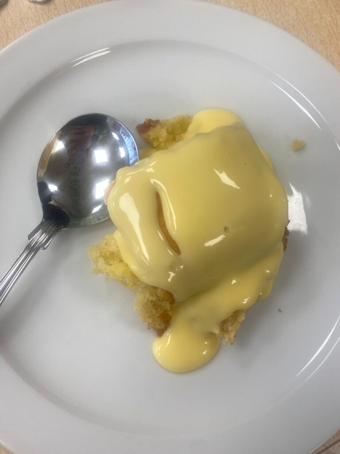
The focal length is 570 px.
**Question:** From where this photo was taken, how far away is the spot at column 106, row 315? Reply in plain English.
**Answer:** 309 millimetres or so.

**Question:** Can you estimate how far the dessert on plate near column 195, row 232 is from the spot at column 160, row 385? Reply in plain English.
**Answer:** The distance is about 90 millimetres.

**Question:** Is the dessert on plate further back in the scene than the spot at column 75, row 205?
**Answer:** No

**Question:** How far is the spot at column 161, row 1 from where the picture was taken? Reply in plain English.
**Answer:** 321 millimetres from the camera.

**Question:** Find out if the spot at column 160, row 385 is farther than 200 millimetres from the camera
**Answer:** Yes

